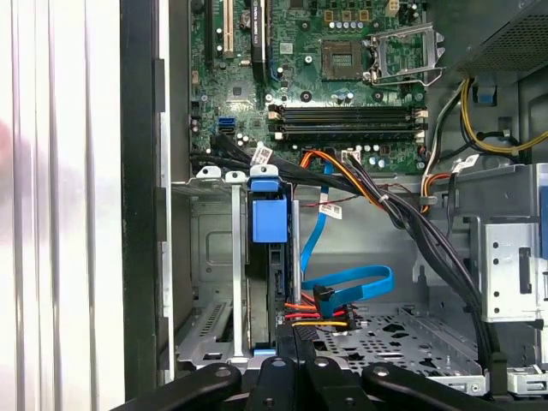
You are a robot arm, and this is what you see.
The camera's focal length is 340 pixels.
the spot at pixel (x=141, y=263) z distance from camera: 8 in
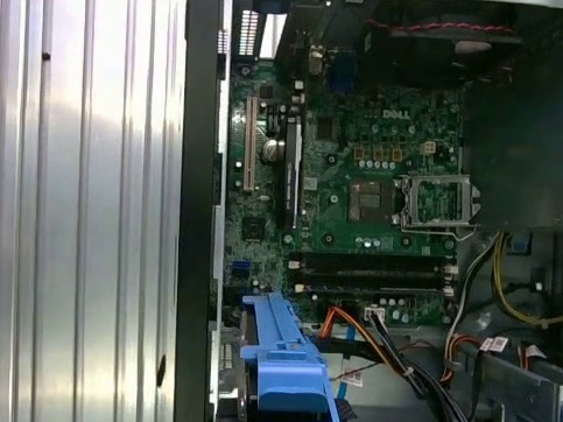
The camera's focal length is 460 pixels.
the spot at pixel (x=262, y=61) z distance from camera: 17 in
